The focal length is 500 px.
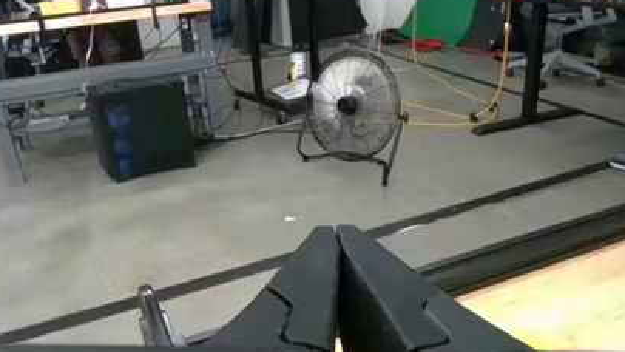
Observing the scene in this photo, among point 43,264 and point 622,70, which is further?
point 622,70

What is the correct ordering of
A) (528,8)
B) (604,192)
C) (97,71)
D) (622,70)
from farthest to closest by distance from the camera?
(622,70) → (528,8) → (97,71) → (604,192)

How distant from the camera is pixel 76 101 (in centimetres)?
301.5

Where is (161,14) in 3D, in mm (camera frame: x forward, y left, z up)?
(2351, 734, 780)

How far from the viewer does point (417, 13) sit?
4.69m

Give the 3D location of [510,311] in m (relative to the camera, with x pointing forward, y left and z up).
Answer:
(0.345, -0.132, -0.091)

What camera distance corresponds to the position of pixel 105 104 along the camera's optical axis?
7.549 ft

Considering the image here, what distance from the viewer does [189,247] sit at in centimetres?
192.8

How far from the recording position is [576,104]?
3.17 metres

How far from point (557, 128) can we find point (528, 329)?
2.79 meters

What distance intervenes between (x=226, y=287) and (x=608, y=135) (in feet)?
7.14

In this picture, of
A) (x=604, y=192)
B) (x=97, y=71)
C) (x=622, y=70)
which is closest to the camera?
(x=604, y=192)

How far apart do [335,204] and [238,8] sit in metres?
2.54

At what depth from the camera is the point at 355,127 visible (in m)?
2.35

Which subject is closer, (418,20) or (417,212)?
(417,212)

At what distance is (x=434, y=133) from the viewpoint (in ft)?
9.32

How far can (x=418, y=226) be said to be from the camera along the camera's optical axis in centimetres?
197.0

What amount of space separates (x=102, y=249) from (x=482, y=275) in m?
1.86

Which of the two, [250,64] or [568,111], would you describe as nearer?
[568,111]

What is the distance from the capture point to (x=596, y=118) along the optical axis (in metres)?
2.93

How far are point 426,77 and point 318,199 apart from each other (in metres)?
2.01

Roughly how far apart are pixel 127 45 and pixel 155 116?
0.56m

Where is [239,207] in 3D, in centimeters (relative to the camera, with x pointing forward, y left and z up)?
(220.4, 32.5, -13.9)
